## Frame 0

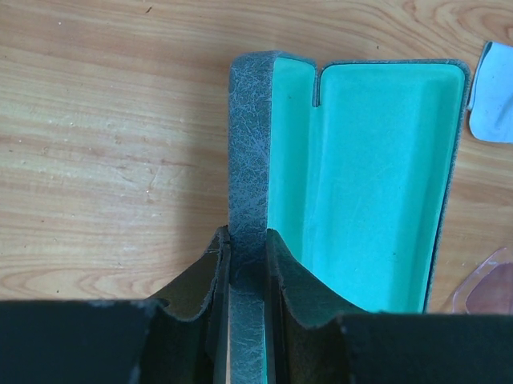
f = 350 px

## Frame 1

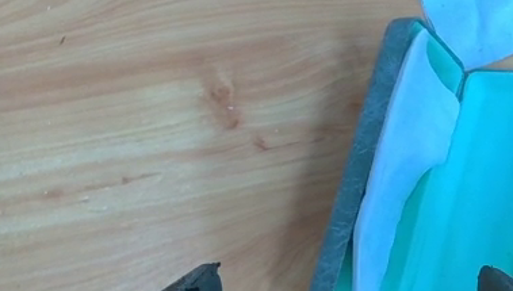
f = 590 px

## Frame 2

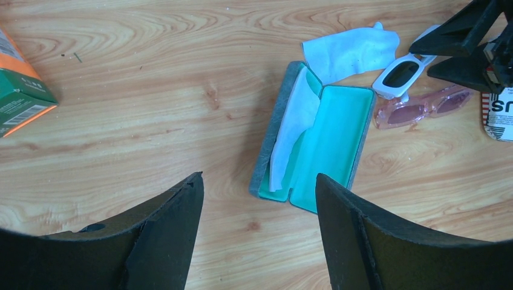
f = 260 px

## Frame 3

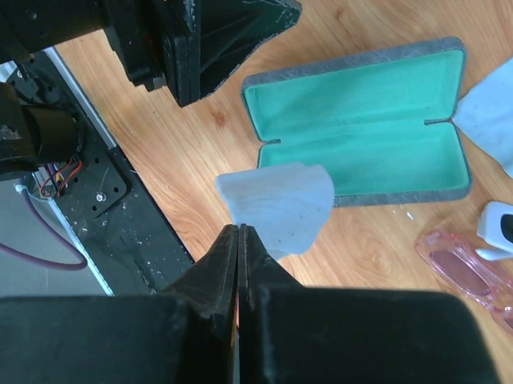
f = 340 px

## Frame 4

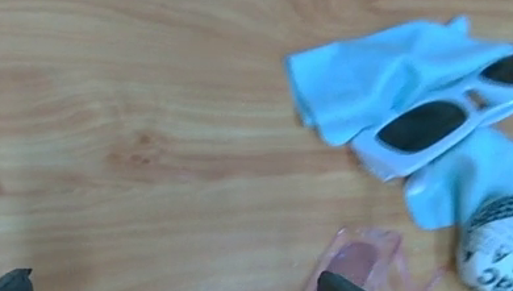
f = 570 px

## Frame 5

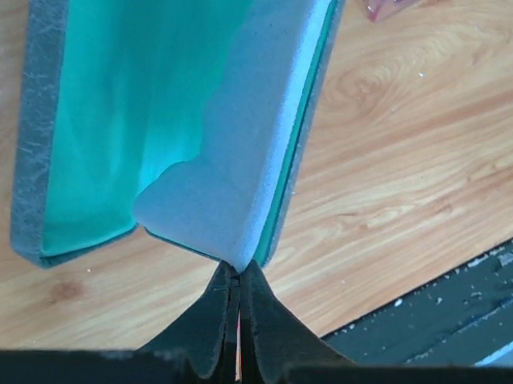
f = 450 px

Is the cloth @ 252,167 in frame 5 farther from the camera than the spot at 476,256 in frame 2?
Yes.
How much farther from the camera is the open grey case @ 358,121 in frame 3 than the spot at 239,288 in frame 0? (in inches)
6.6 in.
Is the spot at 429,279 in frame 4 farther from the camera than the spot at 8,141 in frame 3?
Yes.
